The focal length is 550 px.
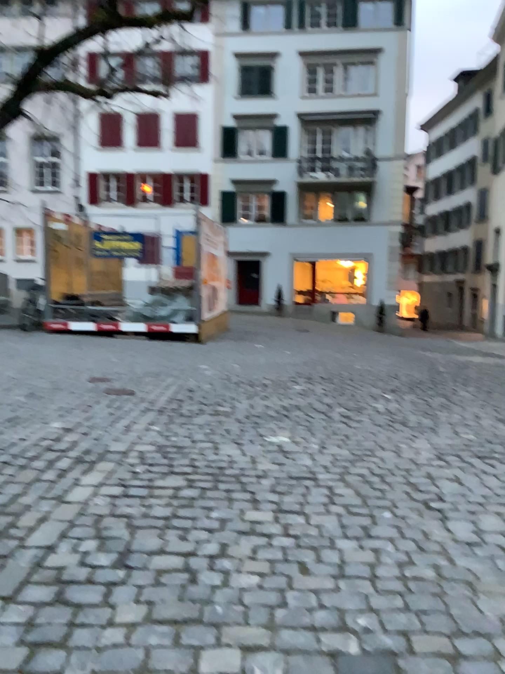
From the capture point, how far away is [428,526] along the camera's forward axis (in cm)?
285

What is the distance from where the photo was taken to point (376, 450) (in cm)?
411

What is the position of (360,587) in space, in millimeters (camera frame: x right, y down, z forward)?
(443, 1046, 2246)

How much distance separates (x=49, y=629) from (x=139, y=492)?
1.22 metres

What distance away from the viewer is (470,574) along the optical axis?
2.38 meters

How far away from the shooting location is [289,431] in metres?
4.51

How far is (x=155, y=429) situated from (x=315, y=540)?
204cm

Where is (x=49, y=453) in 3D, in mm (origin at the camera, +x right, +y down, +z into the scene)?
(-1357, 829, 3719)

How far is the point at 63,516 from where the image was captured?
9.28ft

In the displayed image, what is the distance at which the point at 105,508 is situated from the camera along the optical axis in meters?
2.93

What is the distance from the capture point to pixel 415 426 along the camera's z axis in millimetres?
4746

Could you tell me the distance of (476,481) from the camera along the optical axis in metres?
3.55

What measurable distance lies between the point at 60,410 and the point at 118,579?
2.66m

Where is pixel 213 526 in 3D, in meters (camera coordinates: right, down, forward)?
(-0.19, 0.98, 2.76)

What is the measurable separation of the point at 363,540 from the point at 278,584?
61 cm

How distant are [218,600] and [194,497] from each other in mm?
1013

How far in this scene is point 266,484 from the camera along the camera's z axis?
11.0ft
